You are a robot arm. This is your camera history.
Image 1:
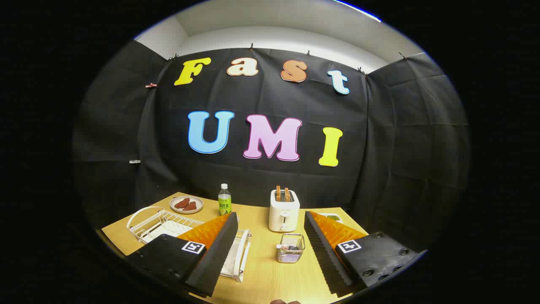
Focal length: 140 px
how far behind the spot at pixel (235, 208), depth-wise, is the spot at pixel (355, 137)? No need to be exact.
The spot at pixel (355, 137) is farther by 192 mm.
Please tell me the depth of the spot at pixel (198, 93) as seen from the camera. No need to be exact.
The spot at pixel (198, 93) sits about 755 mm away.
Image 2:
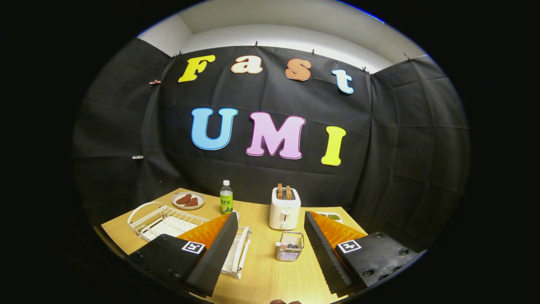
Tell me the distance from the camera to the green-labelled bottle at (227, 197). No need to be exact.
About 566 mm from the camera.
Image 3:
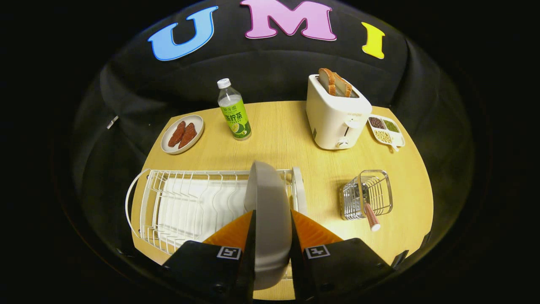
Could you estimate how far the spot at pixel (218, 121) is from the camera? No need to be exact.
Approximately 468 mm.
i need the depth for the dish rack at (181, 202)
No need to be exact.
About 290 mm from the camera.
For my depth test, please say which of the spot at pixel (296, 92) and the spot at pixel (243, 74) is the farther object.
The spot at pixel (296, 92).
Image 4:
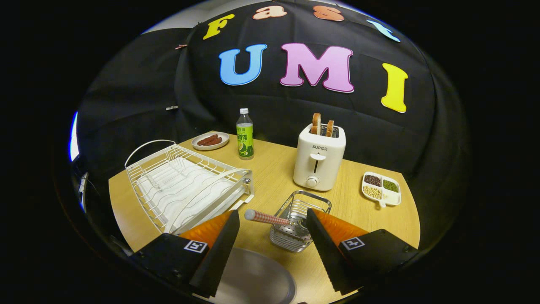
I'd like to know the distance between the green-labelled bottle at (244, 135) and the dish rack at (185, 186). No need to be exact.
277 mm
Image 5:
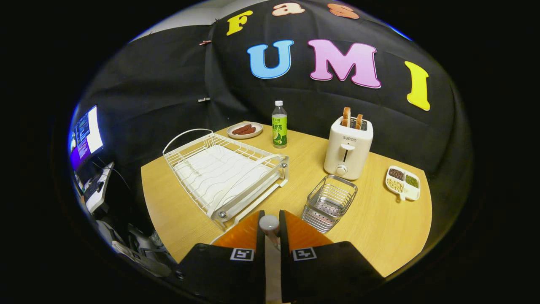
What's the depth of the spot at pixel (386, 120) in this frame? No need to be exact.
Depth: 467 mm.
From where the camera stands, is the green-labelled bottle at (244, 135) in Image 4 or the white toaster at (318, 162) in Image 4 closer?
The white toaster is the nearer one.
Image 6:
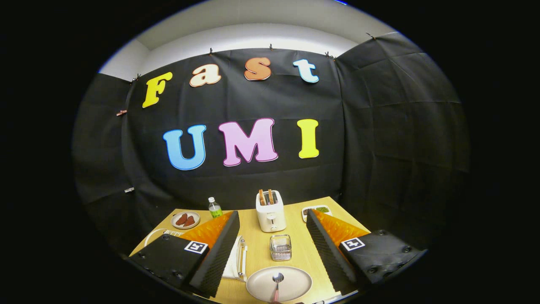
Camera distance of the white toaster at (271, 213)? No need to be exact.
Looks like 534 mm.
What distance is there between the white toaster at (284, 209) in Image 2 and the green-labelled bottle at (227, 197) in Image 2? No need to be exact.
About 259 mm, straight-line.
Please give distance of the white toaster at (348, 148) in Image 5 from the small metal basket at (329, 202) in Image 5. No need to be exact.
Somewhere around 159 mm.
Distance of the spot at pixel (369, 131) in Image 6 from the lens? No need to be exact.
798 mm or so.
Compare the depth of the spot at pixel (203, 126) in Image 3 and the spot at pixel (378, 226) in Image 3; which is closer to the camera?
Looks like the spot at pixel (378, 226) in Image 3.
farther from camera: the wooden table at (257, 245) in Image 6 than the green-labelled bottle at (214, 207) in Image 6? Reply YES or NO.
NO.
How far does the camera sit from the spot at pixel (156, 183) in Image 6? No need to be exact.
Estimated at 731 mm.
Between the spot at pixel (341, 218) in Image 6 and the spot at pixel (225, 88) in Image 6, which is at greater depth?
The spot at pixel (225, 88) in Image 6 is further away.
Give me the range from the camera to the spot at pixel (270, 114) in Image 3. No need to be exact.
Approximately 474 mm.
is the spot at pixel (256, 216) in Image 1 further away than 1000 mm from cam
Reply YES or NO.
NO.
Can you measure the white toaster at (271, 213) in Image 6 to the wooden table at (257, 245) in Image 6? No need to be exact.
They're about 184 mm apart.
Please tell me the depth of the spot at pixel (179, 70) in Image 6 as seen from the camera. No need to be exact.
The spot at pixel (179, 70) in Image 6 sits about 659 mm away.
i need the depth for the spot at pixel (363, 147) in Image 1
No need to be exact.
It's roughly 922 mm from the lens.
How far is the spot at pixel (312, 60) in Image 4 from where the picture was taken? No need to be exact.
Estimated at 456 mm.
